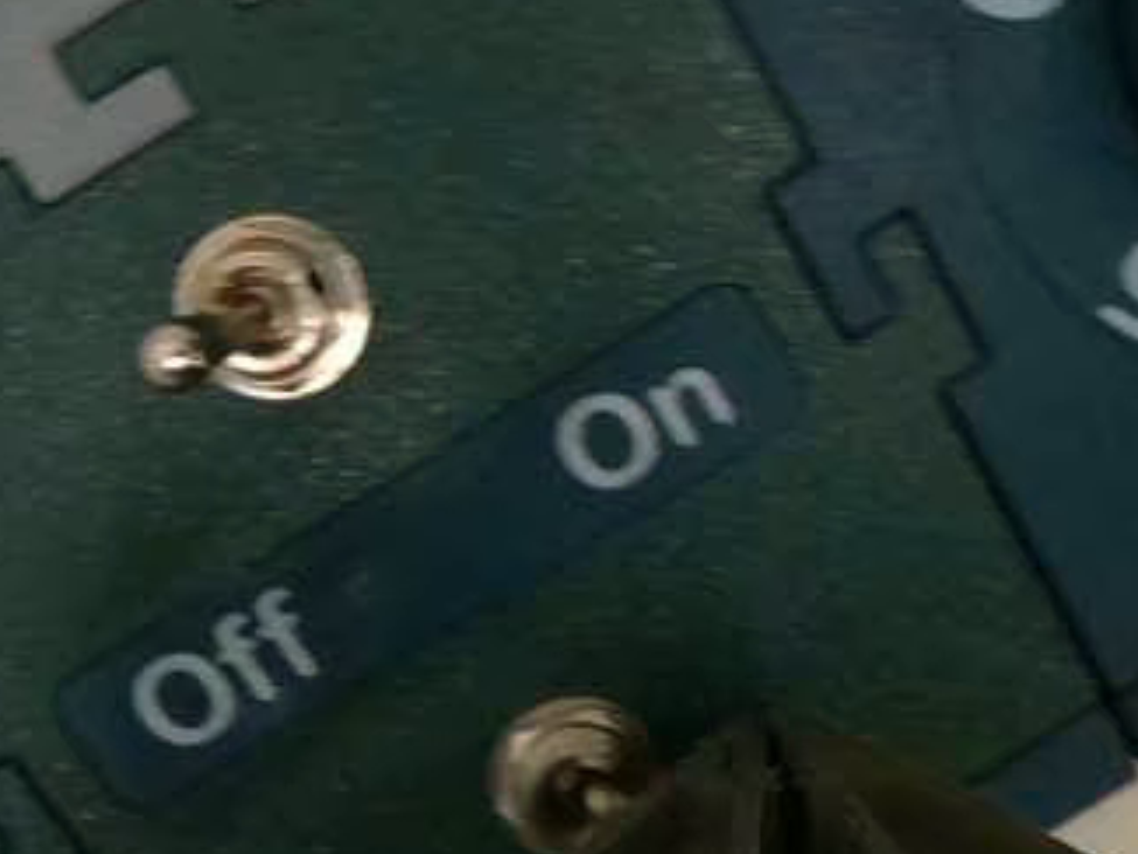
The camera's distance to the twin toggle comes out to 13 cm.
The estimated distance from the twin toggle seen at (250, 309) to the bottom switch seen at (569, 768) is 5 cm.
